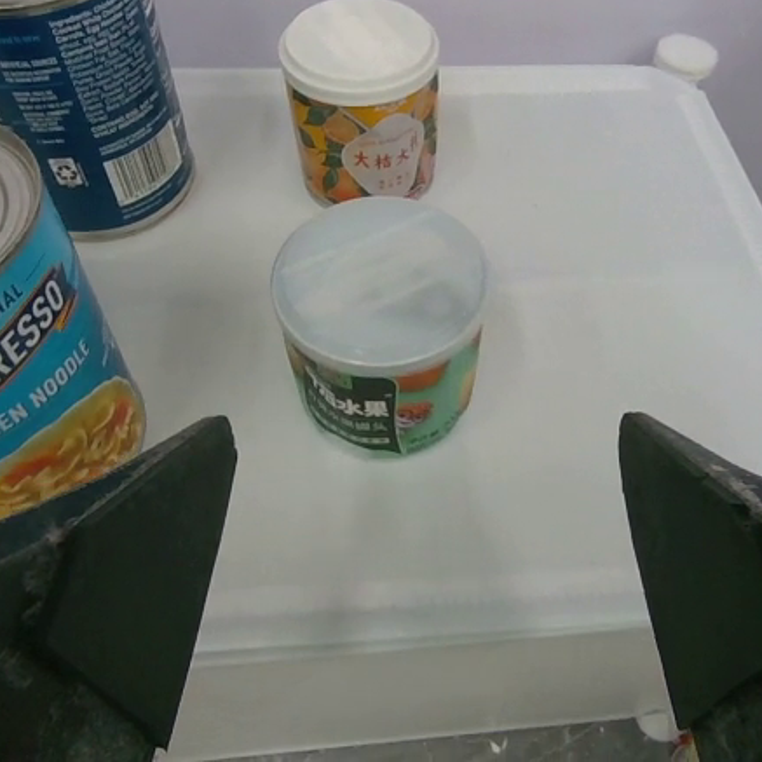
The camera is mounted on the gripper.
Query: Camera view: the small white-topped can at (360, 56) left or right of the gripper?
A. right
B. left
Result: B.
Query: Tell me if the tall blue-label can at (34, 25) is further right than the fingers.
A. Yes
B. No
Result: B.
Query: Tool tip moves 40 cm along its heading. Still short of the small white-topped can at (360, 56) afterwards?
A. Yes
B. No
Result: B.
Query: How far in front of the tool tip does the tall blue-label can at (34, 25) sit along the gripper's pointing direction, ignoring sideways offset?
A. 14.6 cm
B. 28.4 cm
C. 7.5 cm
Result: A.
